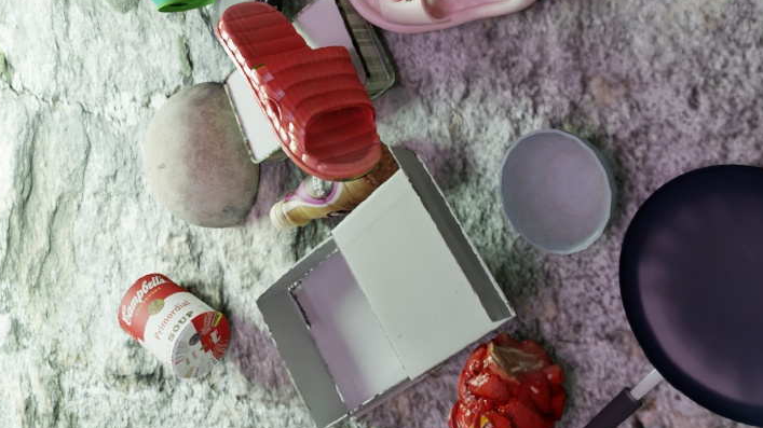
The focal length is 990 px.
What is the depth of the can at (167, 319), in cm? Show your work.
Edge pixels: (131, 286), (217, 361)
True size ≈ 14.0 cm
Apparent size = sqrt((217 - 131)^2 + (361 - 286)^2) = 114 px
Distance from the camera = focal length * true size / apparent size = 990 * 14.0 / 114 = 121.6 cm
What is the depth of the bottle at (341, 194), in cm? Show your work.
Edge pixels: (270, 220), (397, 164)
True size ≈ 14.4 cm
Apparent size = sqrt((397 - 270)^2 + (220 - 164)^2) = 139 px
Distance from the camera = focal length * true size / apparent size = 990 * 14.4 / 139 = 102.6 cm
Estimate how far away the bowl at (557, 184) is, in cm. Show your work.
Edge pixels: (557, 129), (557, 254)
True size ≈ 10.6 cm
Apparent size = 254 - 129 = 125 px
Distance from the camera = focal length * true size / apparent size = 990 * 10.6 / 125 = 84.0 cm
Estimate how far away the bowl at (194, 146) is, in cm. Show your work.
Edge pixels: (201, 82), (201, 227)
True size ≈ 17.2 cm
Apparent size = 227 - 82 = 145 px
Distance from the camera = focal length * true size / apparent size = 990 * 17.2 / 145 = 117.4 cm
